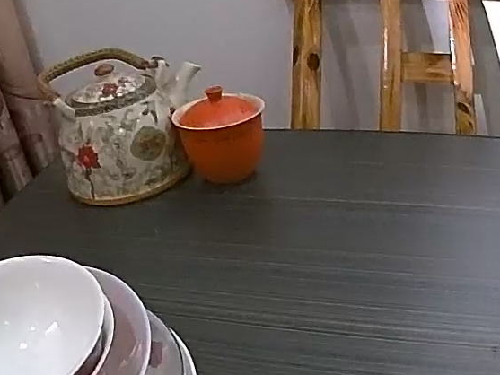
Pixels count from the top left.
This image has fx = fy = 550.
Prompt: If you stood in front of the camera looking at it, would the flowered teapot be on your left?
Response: no

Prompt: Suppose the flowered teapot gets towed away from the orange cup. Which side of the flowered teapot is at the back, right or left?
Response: right

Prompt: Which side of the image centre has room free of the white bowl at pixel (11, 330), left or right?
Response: right

